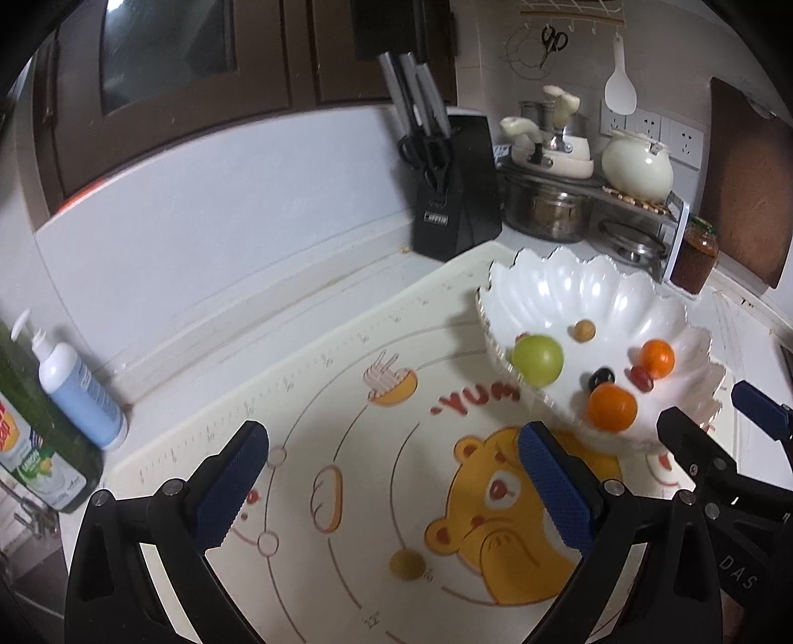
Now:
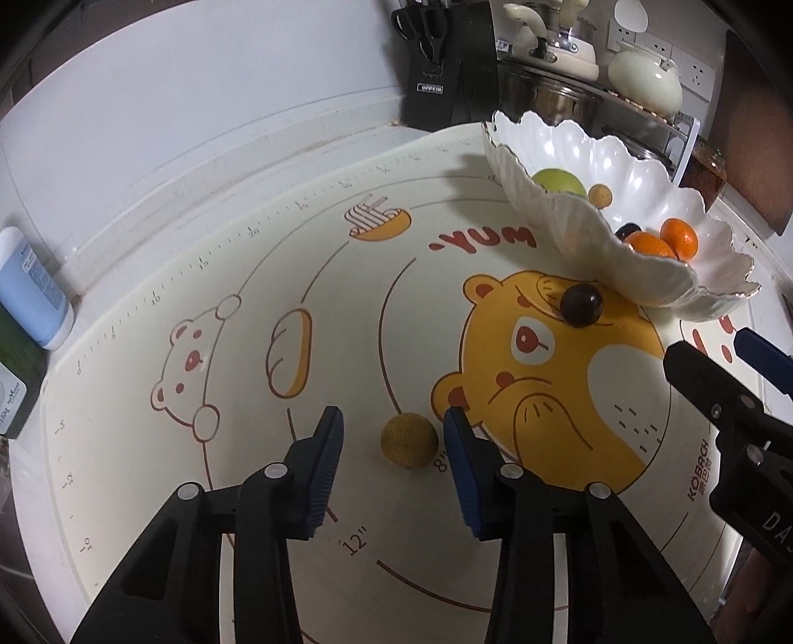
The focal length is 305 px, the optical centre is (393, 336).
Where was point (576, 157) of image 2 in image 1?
[567, 290]
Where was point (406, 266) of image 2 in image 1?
[412, 431]
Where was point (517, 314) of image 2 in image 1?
[493, 469]
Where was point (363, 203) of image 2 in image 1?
[378, 362]
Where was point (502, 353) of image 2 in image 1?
[478, 501]
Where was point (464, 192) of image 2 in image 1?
[463, 345]
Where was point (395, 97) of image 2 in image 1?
[405, 223]
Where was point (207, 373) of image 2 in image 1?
[266, 508]
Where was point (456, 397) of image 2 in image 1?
[441, 535]
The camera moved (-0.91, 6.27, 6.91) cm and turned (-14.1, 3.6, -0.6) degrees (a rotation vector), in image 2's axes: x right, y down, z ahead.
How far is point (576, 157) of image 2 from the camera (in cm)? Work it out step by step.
Match in image 1: (567, 290)
Lens distortion: too large to triangulate
Estimated depth ≈ 25.8 cm
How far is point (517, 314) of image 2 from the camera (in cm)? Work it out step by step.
Match in image 1: (493, 469)
Lens distortion: too large to triangulate
Estimated depth ≈ 17.0 cm
